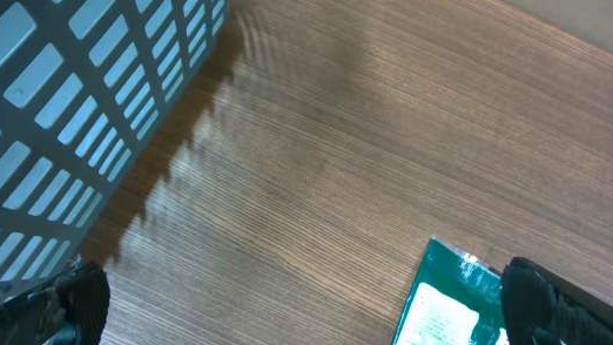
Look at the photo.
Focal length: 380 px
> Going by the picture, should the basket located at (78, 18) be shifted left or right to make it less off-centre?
right
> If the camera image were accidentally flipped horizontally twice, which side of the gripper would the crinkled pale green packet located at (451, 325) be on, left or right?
right
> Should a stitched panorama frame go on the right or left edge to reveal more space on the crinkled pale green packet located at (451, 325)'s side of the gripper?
right
